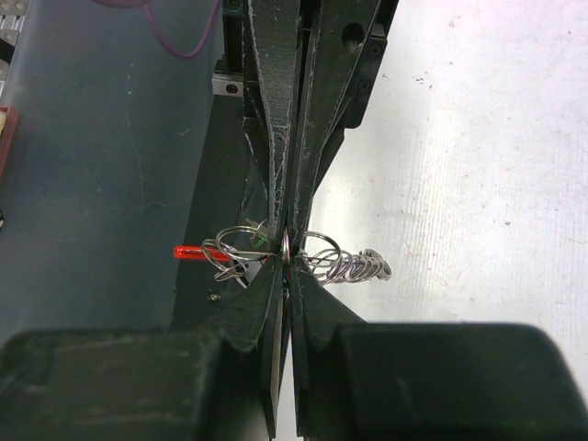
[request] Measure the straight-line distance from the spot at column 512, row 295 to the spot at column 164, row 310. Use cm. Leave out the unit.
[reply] 40.8
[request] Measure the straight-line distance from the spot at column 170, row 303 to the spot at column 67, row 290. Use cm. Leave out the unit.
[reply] 15.9
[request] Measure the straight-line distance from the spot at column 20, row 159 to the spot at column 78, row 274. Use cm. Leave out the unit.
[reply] 21.5
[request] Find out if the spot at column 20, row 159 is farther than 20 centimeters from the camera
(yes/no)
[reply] yes
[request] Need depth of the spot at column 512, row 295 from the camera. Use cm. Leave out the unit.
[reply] 38.5
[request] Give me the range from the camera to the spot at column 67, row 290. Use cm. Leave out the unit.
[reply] 49.6
